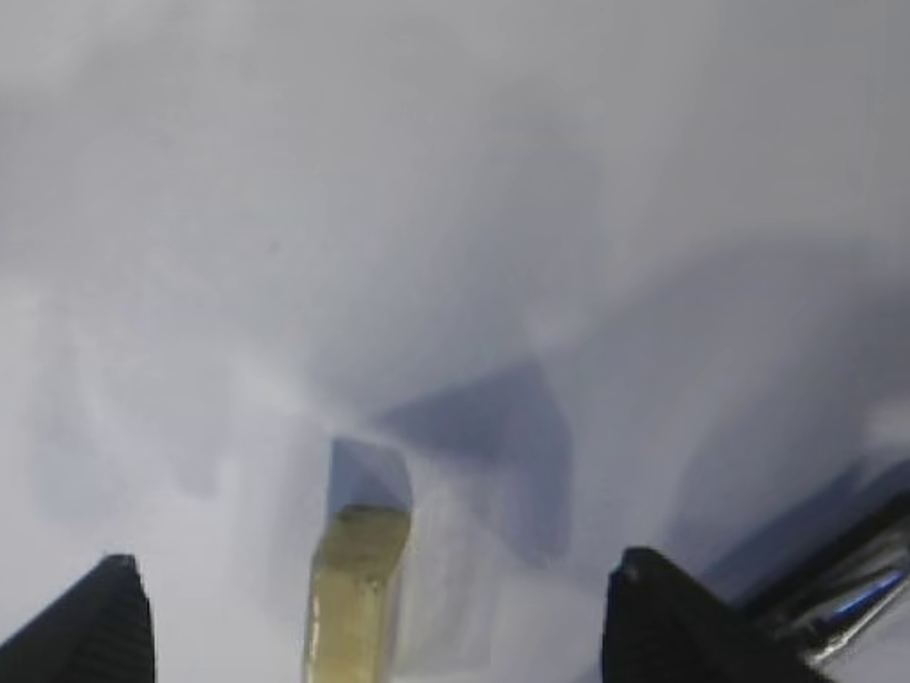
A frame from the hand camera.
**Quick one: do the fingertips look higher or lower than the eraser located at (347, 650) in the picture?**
higher

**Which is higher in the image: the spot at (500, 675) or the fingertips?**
the fingertips

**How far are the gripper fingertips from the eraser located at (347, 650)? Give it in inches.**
0.5 in

